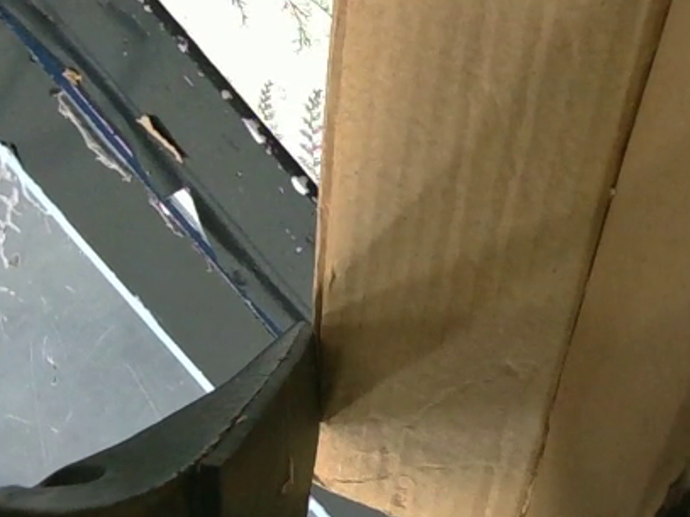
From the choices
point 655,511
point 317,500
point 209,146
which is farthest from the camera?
point 317,500

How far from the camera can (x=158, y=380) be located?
1.217 feet

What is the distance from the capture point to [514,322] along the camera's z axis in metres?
0.113

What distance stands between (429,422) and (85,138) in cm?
23.1

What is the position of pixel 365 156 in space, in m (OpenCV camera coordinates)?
(0.003, -0.015, 0.111)

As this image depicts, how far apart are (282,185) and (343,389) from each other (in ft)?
0.493

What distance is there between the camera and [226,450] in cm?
8.4

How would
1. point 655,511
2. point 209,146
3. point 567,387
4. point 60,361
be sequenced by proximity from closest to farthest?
1. point 655,511
2. point 567,387
3. point 209,146
4. point 60,361

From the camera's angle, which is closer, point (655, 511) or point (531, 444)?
point (655, 511)

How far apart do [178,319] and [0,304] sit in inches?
5.18

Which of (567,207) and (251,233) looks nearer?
(567,207)

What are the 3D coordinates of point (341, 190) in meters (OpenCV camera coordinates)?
(0.000, -0.011, 0.115)

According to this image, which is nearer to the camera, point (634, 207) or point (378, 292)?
point (634, 207)

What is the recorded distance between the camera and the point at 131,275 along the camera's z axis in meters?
0.342

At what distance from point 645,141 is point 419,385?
58 millimetres

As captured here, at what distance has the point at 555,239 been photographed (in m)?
0.104

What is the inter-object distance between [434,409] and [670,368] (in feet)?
0.201

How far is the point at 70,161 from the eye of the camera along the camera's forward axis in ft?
1.072

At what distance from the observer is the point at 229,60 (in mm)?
259

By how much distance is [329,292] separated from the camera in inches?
4.92

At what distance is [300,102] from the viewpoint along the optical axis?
0.825 feet

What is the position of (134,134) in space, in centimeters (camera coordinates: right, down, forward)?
(-8.2, -4.9, 30.1)
